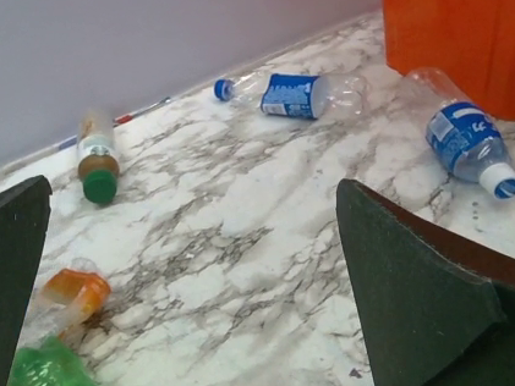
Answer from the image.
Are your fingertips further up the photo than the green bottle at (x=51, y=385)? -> yes
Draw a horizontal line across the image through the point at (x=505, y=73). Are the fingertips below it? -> yes
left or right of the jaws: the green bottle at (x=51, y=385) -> left
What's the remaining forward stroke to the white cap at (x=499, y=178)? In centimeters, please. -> 17.2 centimeters
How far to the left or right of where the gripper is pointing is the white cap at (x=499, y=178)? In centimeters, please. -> 27.8 centimeters to the right
